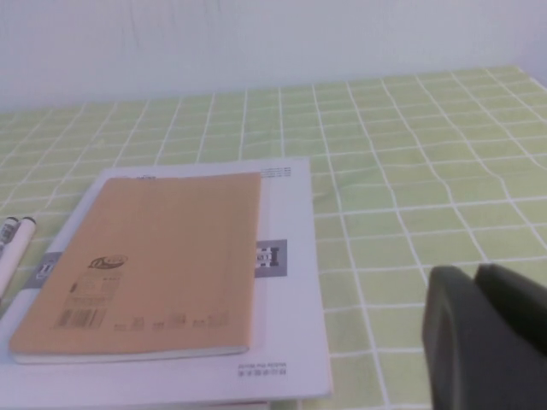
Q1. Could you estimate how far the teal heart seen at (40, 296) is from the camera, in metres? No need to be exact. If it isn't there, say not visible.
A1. not visible

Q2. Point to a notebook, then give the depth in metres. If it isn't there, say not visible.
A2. (162, 256), 0.37 m

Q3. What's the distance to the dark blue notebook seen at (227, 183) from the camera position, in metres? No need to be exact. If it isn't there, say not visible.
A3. not visible

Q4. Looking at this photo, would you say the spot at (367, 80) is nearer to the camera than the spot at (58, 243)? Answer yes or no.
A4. No

